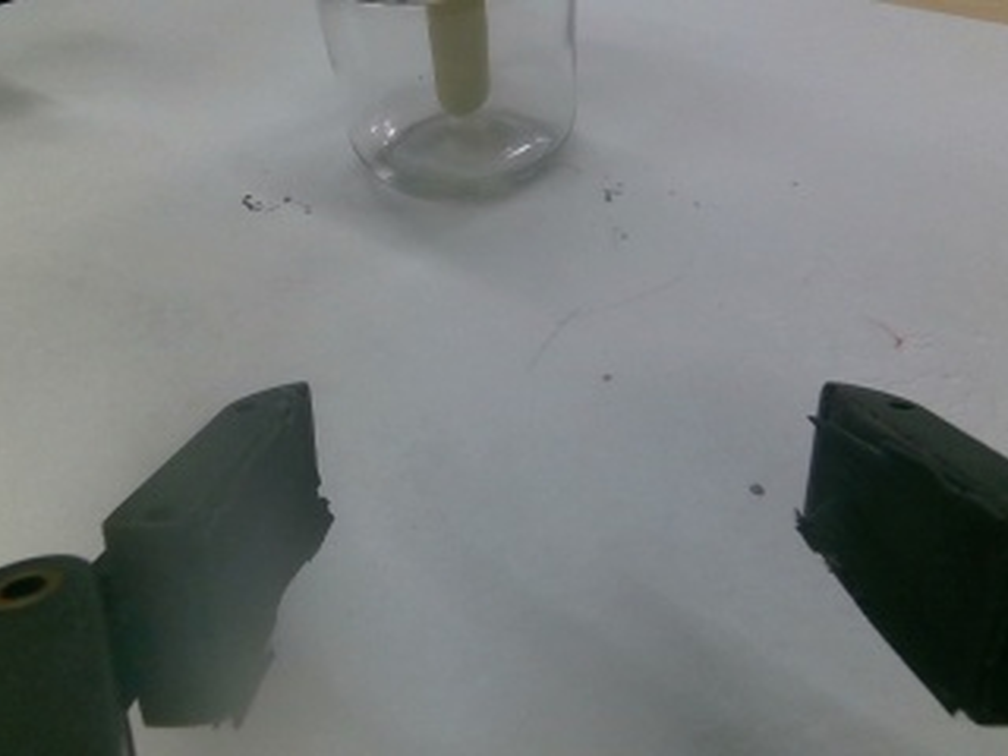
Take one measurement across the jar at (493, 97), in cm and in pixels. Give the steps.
Actual span ≈ 7.8 cm
Edge pixels: (348, 97), (574, 97)
Span in the image = 574 - 348 = 226 px
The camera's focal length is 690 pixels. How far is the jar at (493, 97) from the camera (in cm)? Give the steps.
Distance = focal length × actual span / span in the image = 690 × 7.8 / 226 = 23.8 cm
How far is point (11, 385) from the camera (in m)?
0.19
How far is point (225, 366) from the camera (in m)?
0.19
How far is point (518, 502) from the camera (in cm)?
15.3
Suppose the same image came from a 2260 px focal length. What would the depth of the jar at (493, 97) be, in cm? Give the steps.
Distance = focal length × actual span / span in the image = 2260 × 7.8 / 226 = 78.0 cm
